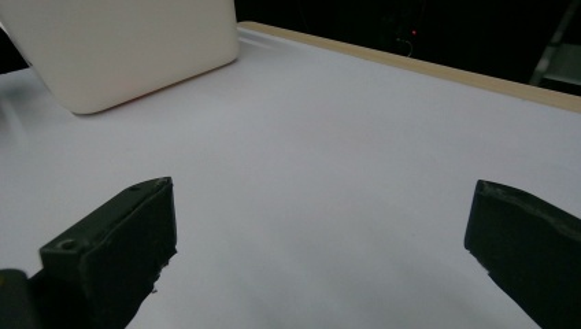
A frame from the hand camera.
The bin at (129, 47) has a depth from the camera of 0.329 m.
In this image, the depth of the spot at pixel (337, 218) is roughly 0.210 m.
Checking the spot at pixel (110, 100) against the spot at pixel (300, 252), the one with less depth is the spot at pixel (300, 252).
